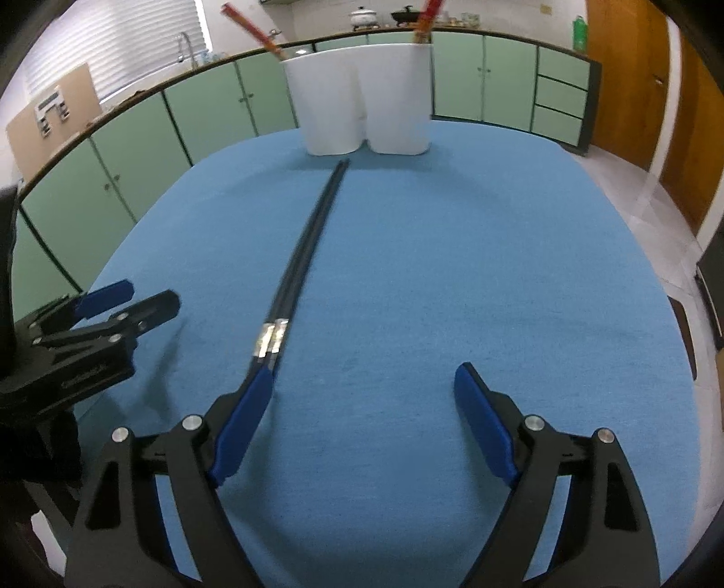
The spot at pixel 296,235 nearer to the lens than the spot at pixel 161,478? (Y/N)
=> N
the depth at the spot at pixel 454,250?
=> 0.169 meters
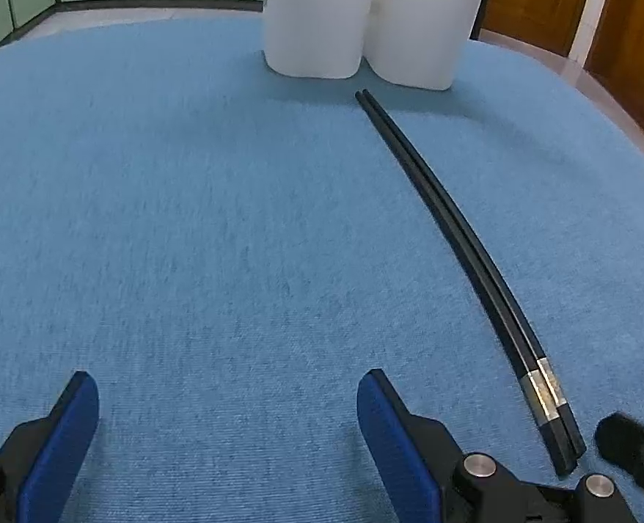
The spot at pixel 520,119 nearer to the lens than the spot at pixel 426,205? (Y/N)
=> N
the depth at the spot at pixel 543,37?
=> 2.368 meters
